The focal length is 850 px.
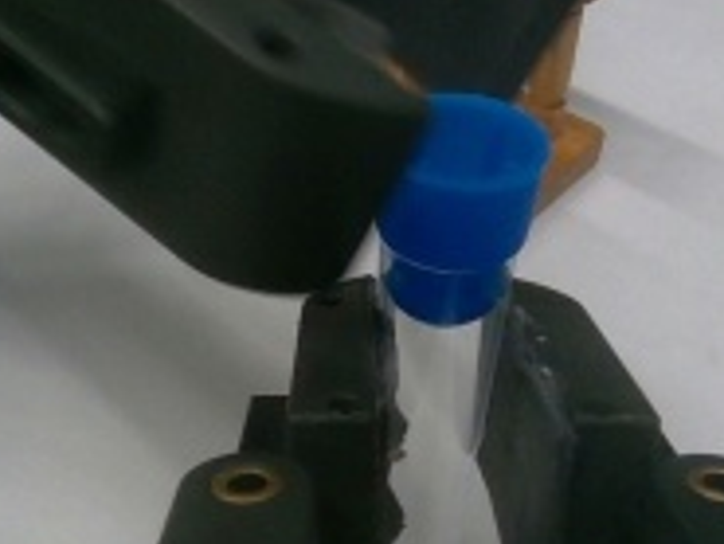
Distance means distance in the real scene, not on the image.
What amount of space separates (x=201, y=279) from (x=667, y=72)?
0.723ft

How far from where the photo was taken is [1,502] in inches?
8.65

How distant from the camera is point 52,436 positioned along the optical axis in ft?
0.768

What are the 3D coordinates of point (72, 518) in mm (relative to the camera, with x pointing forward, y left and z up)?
(217, 75, -64)

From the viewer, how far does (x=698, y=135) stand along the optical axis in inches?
13.20

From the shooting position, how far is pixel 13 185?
31.1 centimetres

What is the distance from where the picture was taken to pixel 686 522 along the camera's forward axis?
6.2 cm

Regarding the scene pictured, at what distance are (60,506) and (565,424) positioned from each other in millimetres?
182

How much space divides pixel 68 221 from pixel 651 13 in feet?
0.913

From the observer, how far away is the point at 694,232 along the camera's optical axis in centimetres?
29.6

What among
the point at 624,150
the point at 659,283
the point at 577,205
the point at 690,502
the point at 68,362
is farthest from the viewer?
the point at 624,150

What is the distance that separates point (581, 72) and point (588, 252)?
112 millimetres

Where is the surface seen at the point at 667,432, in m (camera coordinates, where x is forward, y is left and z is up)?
(0.237, -0.085, -0.045)

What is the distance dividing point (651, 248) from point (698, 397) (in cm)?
6.2

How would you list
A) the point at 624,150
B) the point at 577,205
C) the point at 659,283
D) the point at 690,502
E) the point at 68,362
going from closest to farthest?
the point at 690,502 → the point at 68,362 → the point at 659,283 → the point at 577,205 → the point at 624,150

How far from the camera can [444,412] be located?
0.085 meters

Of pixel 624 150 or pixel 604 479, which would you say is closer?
pixel 604 479

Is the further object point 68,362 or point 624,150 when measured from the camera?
point 624,150

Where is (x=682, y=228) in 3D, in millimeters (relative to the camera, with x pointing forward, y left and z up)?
(297, -111, 15)

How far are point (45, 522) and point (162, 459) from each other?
0.110 ft

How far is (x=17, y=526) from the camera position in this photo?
0.705 ft

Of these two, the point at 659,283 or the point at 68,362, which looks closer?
the point at 68,362

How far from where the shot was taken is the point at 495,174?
0.065m
